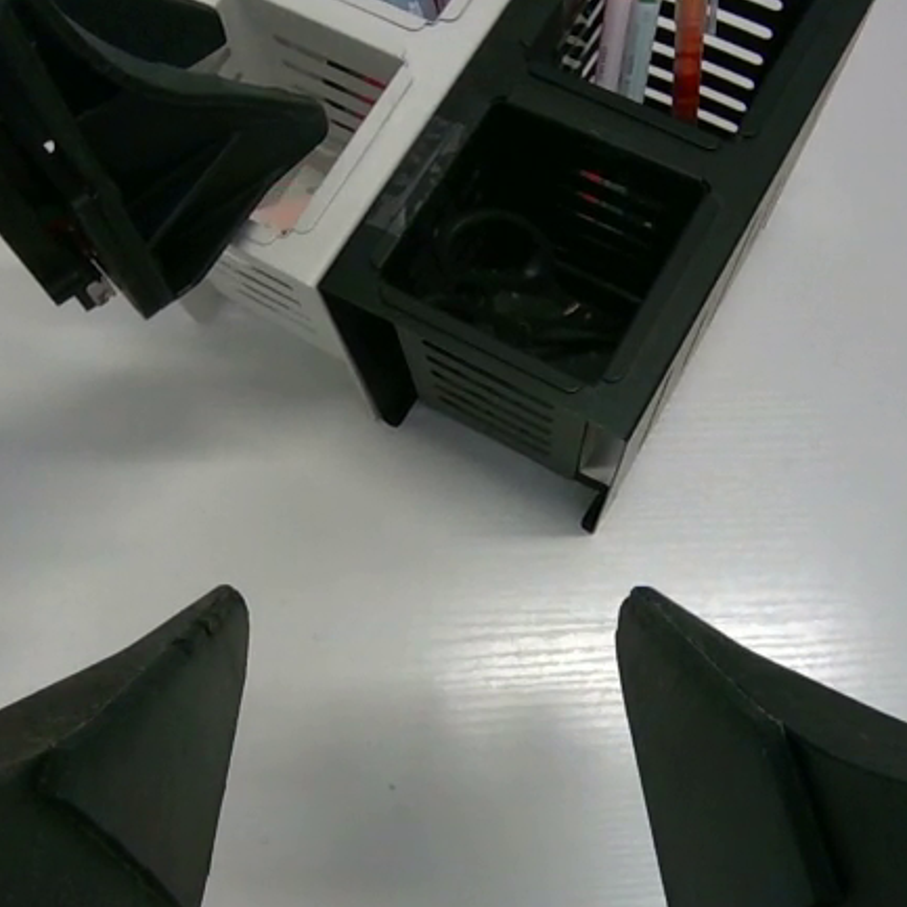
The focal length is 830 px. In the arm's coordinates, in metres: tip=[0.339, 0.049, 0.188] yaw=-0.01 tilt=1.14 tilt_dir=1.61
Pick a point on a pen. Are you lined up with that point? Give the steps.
Pen: at (644, 26)
Going straight down, the gripper lands at: (488, 676)
Offset right in the image ≈ 0.068 m
Offset up in the image ≈ 0.222 m
Image right, in the arm's axes = (cos(yaw), sin(yaw)) = (cos(-0.01), sin(-0.01)) = (1.000, -0.010)
Image up, in the arm's axes = (-sin(yaw), cos(yaw)) = (0.010, 1.000)
Move = offset right × image right + offset up × image up = 0.068 × (1.000, -0.010) + 0.222 × (0.010, 1.000) = (0.070, 0.221) m
Goal = tip + move = (0.339, 0.049) + (0.070, 0.221) = (0.409, 0.270) m
Length of the move = √(0.070² + 0.221²) = 0.232 m
Lined up (within 0.02 m)? 0.232 ≥ 0.02, so no
